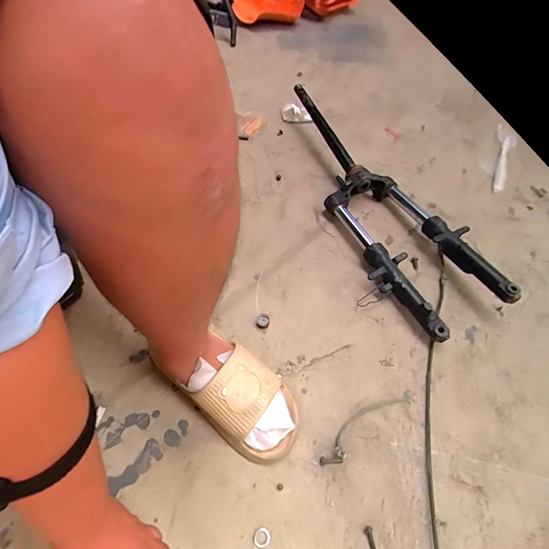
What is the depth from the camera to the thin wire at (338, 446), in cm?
54.9
